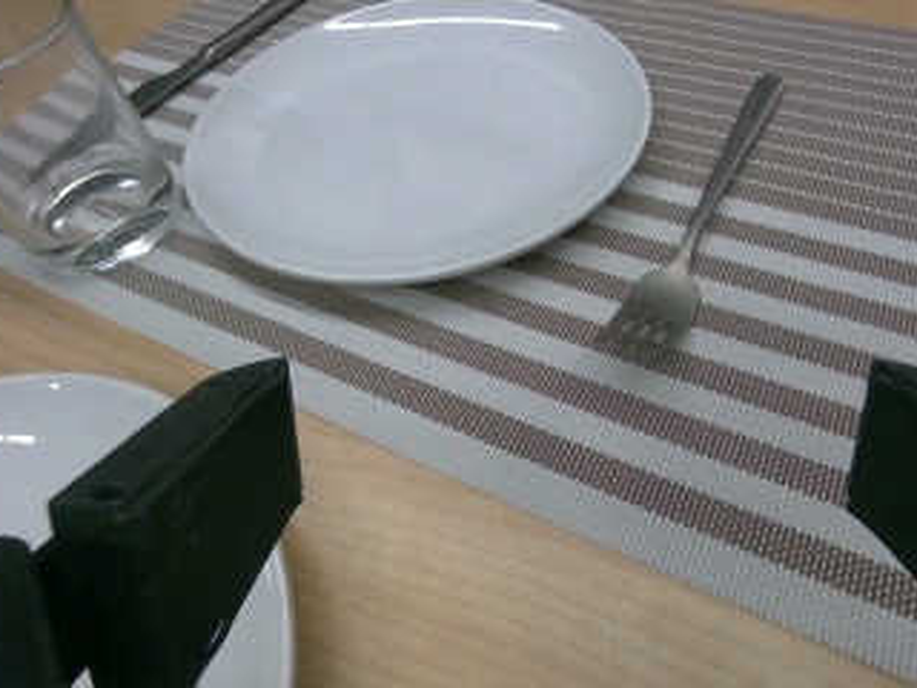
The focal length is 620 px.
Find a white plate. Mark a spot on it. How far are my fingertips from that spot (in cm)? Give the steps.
Where the fingertips would meet: pixel (565, 390), depth ≈ 11.2 cm
White plate: pixel (428, 133), depth ≈ 28.2 cm
Forward = object depth − fingertip depth = 28.2 − 11.2 = 17.0 cm
Right of the fingertips ≈ -4.8 cm
Down from the fingertips ≈ -10.4 cm
Straight-line distance = √(forward² + right² + down²) = √(17.0² + (-4.8)² + (-10.4)²) = 20.5 cm
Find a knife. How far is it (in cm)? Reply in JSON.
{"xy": [161, 84], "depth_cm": 32.7}
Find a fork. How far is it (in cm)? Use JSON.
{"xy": [646, 325], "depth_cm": 21.3}
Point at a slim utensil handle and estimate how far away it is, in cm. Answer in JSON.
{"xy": [760, 101], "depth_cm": 27.6}
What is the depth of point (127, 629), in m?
0.059
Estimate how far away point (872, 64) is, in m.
0.292
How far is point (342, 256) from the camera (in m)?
0.230
